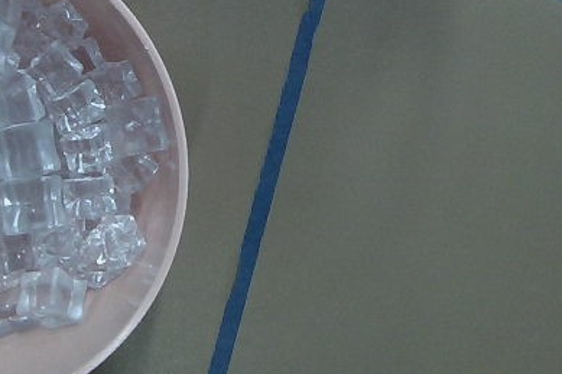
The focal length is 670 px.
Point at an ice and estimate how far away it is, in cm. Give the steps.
Pixel: (51, 298)
Edge pixels: (20, 292), (84, 302)
Span in pixels = √((84 - 20)² + (302 - 292)²) = 65 px
Physical span ≈ 3.0 cm
Depth = focal length × physical span / span in pixels = 670 × 3.0 / 65 = 30.9 cm
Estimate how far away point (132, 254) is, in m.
0.310
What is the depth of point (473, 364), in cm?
36.4
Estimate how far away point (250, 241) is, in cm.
36.2
